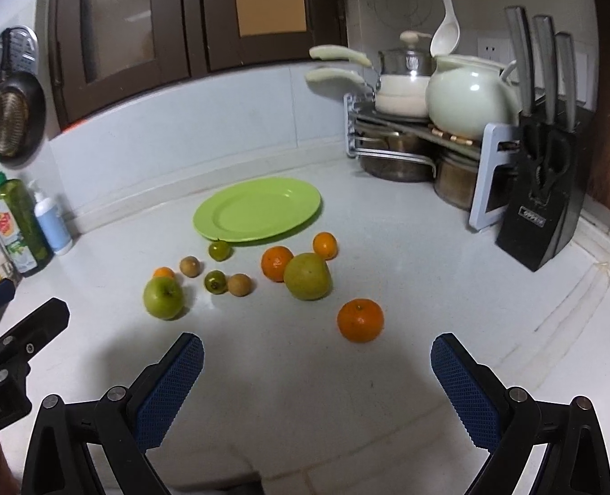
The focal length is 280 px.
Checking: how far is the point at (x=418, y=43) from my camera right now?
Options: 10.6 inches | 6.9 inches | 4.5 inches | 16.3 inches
16.3 inches

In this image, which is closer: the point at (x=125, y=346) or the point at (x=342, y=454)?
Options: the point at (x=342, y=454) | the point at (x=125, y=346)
the point at (x=342, y=454)

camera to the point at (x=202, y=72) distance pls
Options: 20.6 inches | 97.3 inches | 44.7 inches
20.6 inches

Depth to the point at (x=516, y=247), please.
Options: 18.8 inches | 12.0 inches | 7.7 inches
12.0 inches

